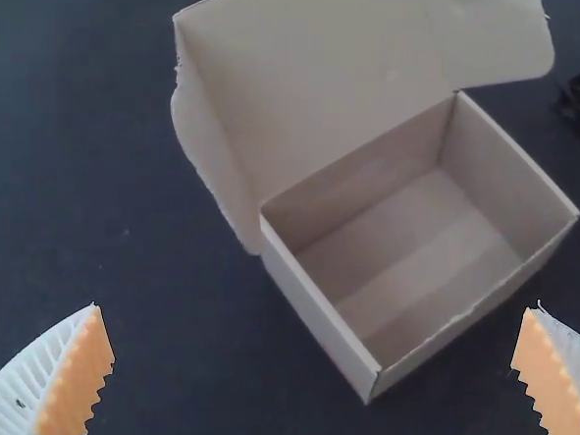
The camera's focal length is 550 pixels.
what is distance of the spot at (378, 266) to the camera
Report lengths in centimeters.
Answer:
~39.9 cm.
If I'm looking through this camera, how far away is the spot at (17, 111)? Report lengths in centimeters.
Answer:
~51.9 cm.
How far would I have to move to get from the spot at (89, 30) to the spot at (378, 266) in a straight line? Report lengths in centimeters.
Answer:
~44.6 cm.
